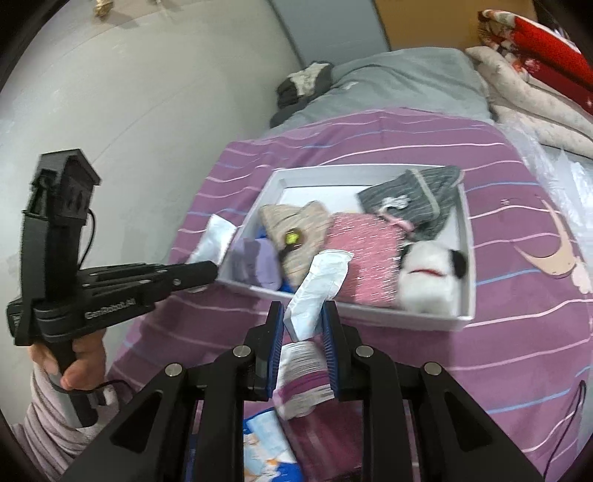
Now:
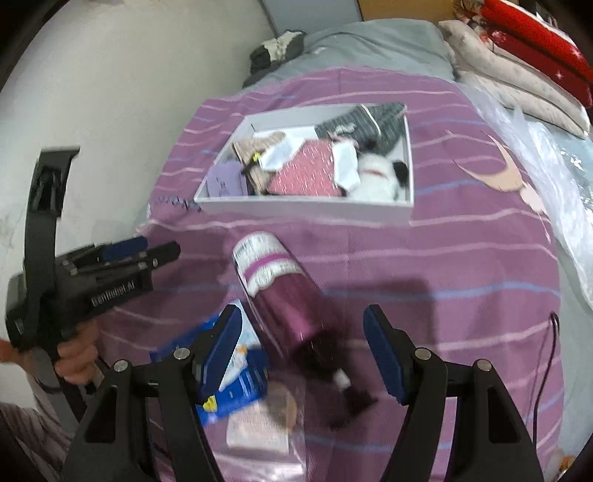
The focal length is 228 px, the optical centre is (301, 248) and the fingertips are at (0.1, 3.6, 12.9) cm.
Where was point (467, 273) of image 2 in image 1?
[513, 388]
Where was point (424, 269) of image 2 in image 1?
[473, 387]
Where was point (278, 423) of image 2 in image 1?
out of view
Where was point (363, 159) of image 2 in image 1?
[417, 252]
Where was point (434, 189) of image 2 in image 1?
[492, 281]
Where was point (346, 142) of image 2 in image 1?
[397, 223]
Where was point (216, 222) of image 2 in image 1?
[244, 309]
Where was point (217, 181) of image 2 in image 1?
[244, 259]
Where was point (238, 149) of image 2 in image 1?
[268, 219]
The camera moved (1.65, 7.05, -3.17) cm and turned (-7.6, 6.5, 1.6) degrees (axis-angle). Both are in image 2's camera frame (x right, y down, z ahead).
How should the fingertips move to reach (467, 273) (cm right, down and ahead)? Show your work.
In image 1: (513, 388)
Lens distortion: too large to triangulate
Estimated depth ≈ 15.7 cm
Right of the camera ≈ 14.3 cm
Down from the camera ≈ 2.1 cm
From the fingertips = (right, down, depth) − fingertips = (14.3, 2.1, 15.7) − (0.1, 3.6, 12.9) = (14.2, -1.5, 2.8) cm
Would the fingertips close on that exact spot? no
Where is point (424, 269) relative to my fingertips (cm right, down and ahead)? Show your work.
In image 1: (473, 387)
Lens distortion: too large to triangulate
Estimated depth ≈ 17.8 cm
Right of the camera ≈ 10.7 cm
Down from the camera ≈ 1.8 cm
From the fingertips = (right, down, depth) − fingertips = (10.7, 1.8, 17.8) − (0.1, 3.6, 12.9) = (10.6, -1.8, 4.9) cm
Would the fingertips close on that exact spot? no
